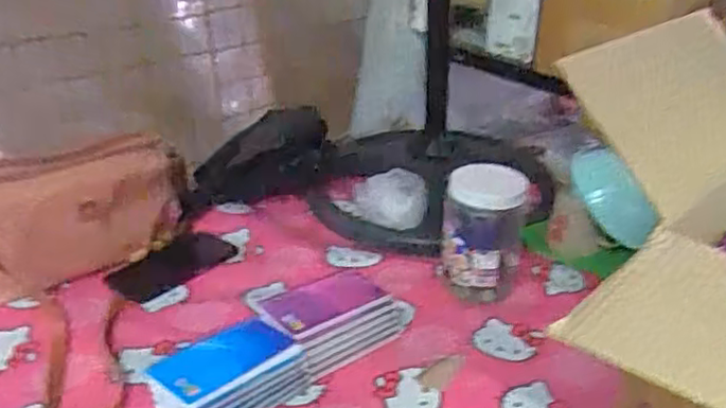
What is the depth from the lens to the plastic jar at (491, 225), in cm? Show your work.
Edge pixels: (494, 164), (471, 302)
Physical size across the line of sight ~ 18.1 cm
Size in the image = sqrt((494 - 471)**2 + (302 - 164)**2) = 140 px
Focal length ~ 710 px
Distance = focal length * physical size / size in the image = 710 * 18.1 / 140 = 91.8 cm
